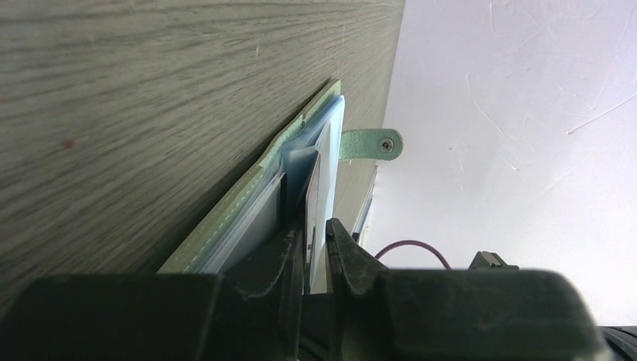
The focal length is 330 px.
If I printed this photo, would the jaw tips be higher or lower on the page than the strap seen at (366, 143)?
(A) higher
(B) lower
B

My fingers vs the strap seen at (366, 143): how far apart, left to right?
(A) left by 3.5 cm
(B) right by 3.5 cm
B

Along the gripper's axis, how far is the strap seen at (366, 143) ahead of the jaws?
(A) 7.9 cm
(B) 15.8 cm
A

